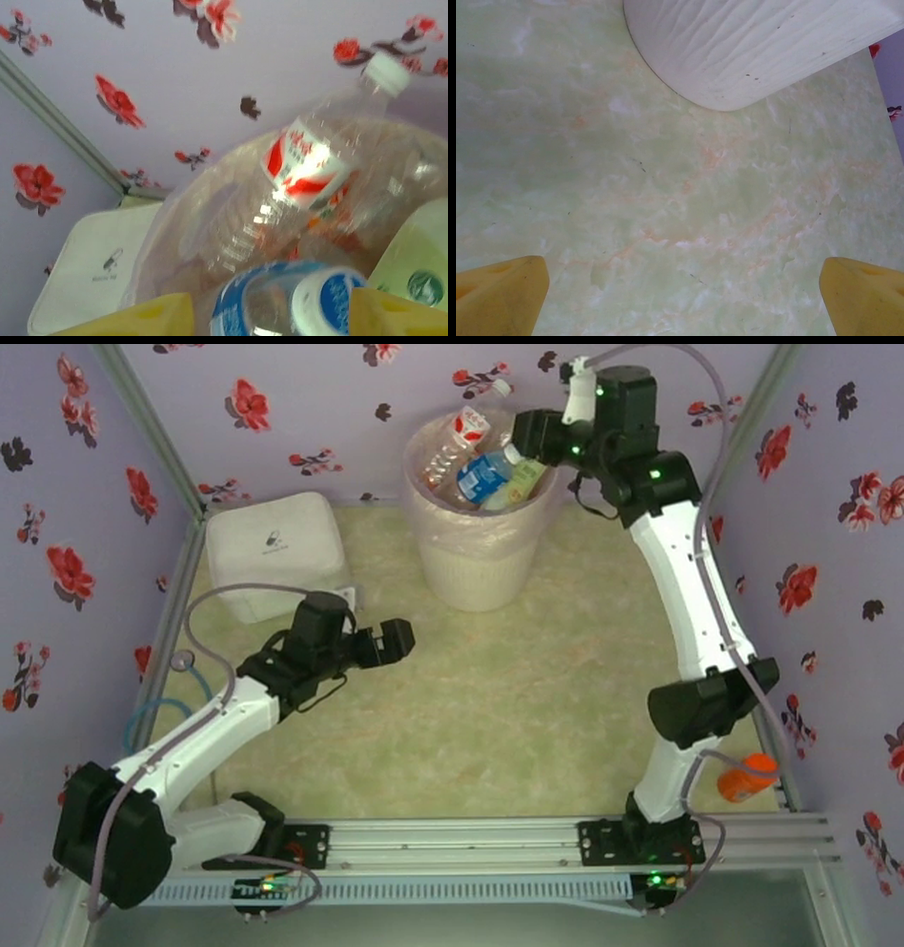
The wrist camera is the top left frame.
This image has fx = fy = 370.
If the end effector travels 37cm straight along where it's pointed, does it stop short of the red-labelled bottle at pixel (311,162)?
no

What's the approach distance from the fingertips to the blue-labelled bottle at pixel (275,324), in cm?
5.5cm

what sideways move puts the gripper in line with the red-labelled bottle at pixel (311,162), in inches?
1.3in to the right

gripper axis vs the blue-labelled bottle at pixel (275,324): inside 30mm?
no

